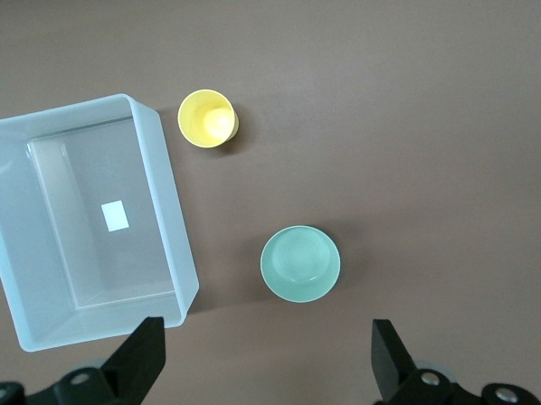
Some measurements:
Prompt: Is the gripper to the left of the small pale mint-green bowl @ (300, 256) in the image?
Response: Yes

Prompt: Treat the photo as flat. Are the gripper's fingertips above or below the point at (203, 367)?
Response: Above

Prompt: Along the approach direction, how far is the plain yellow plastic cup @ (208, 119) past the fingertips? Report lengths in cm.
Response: 39.3 centimetres

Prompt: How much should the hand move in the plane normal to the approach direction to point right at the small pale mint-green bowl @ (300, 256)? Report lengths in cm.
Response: 2.3 centimetres right, 7.9 centimetres down

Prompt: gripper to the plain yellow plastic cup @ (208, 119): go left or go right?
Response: Left

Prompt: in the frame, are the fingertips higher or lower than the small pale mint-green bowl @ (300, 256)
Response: Lower

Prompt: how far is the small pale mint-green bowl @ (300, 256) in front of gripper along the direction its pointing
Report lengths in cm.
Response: 40.4 centimetres

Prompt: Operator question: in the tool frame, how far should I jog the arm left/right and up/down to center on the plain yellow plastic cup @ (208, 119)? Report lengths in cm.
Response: 12.0 centimetres left, 14.0 centimetres up

